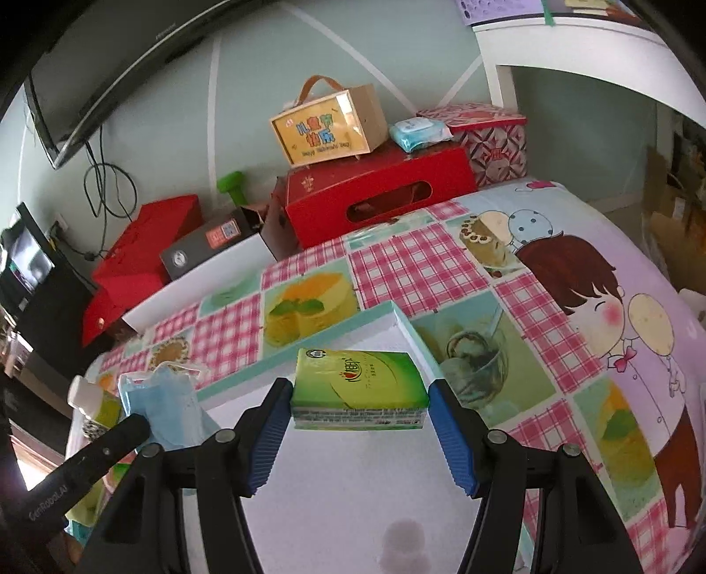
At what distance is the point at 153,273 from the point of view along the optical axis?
0.39 meters

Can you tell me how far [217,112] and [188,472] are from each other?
70.2cm

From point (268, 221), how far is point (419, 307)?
1.040 feet

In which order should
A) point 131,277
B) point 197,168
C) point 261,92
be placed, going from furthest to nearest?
point 197,168
point 261,92
point 131,277

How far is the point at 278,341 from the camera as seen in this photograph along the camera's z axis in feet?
0.90

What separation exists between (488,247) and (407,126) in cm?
31.5

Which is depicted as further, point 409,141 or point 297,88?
point 297,88

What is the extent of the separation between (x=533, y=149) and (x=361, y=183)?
2.002 feet

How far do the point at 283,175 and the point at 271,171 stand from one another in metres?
0.03

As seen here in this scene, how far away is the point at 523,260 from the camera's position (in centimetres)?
23.5

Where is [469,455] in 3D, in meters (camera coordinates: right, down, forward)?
(0.035, 0.044, 0.070)

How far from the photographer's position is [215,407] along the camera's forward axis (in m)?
0.24

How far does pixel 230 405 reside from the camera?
0.23 m

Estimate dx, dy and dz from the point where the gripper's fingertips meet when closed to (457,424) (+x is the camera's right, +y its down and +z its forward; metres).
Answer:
(0.034, 0.004, -0.044)

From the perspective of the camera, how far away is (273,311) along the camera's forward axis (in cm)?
30.6

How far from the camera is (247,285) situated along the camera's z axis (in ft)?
1.18

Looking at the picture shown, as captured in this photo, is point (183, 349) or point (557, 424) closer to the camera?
point (557, 424)

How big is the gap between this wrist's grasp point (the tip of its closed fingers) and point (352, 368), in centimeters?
0.9

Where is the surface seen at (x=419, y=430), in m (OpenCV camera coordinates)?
(0.043, 0.082, 0.172)

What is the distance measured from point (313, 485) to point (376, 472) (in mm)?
48

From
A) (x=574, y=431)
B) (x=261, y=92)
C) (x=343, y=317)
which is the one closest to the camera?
(x=574, y=431)

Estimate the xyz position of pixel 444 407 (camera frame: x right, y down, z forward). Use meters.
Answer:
(0.034, 0.038, 0.099)

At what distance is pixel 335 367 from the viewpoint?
13.2 cm

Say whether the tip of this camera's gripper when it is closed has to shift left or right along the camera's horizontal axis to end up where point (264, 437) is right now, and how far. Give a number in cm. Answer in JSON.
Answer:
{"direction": "left", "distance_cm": 3.2}

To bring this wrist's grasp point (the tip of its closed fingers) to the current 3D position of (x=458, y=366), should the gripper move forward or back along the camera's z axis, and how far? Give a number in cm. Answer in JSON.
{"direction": "forward", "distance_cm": 6.8}

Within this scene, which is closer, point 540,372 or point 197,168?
point 540,372

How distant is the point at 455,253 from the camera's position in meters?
0.27
